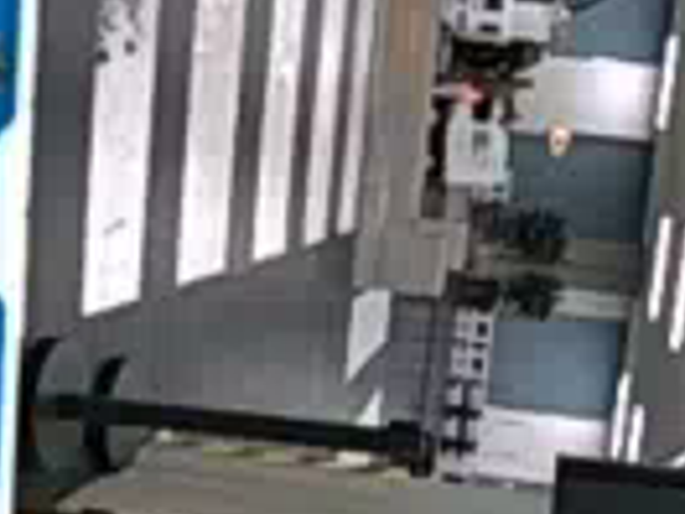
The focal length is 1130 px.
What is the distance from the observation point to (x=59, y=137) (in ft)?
8.59

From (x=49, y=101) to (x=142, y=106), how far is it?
589mm

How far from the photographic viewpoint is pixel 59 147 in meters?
2.62

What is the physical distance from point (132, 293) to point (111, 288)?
151 mm

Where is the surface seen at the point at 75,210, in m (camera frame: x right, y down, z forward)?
(-0.638, -0.107, 2.745)

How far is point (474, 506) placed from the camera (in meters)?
3.08

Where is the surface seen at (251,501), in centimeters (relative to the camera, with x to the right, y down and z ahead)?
(-24.0, 65.0, 295.1)

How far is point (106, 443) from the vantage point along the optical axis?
304.2 centimetres

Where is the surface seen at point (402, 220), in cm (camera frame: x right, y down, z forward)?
(42.0, -23.9, 785.3)

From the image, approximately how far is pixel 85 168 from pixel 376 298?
5425 mm

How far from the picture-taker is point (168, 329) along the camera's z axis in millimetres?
3551

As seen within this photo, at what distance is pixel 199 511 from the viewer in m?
2.81

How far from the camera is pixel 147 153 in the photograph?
3.18 m

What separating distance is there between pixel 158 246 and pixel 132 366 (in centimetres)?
36.9

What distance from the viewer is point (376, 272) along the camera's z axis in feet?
25.25

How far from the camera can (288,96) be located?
475.9cm

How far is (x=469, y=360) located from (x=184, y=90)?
8646 mm
